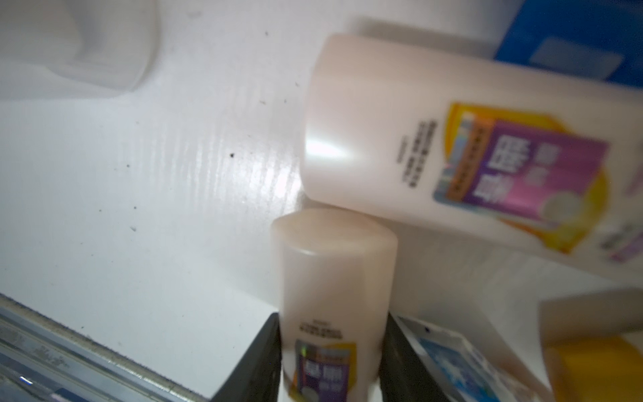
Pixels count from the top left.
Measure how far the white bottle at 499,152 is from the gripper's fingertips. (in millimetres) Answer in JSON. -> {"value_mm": 84}
